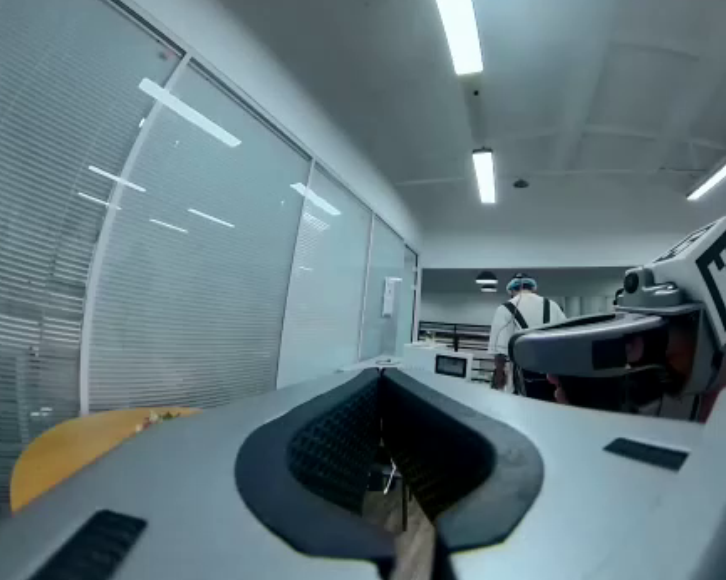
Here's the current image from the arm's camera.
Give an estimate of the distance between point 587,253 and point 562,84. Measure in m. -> 2.963 m
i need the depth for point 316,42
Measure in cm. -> 159.4 cm
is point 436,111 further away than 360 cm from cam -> nope
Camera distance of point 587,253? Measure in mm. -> 3455 mm
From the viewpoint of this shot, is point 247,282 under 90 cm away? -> nope
